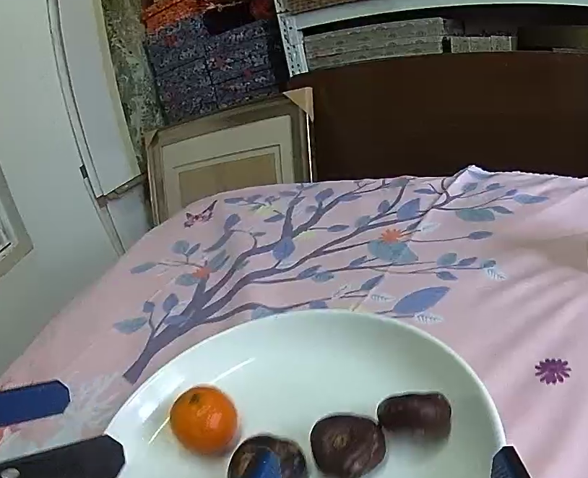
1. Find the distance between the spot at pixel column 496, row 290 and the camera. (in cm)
Approx. 34.7 cm.
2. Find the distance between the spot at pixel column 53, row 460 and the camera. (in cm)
Approx. 12.8 cm.
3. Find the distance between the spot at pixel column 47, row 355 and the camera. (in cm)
Approx. 45.9 cm.
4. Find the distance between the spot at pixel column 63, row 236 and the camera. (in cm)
Approx. 135.0 cm.
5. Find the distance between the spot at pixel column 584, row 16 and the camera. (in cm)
Approx. 89.9 cm.
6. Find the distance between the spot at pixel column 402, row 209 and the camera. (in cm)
Approx. 52.1 cm.
